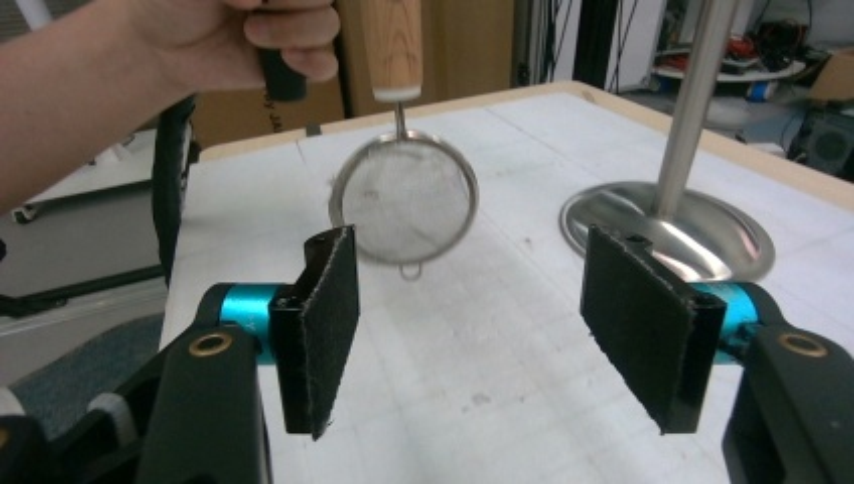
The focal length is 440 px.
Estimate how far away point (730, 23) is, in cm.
25.0
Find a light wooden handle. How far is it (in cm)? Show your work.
Position in the image: (383, 25)
Edge pixels: (367, 52), (422, 49)
Size in the image = √((422 - 367)² + (52 - 49)²) = 55 px
Physical size ≈ 2.1 cm
Distance from the camera = focal length · physical size / size in the image = 440 · 2.1 / 55 = 16.8 cm
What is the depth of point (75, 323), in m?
1.33
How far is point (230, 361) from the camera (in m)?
0.06
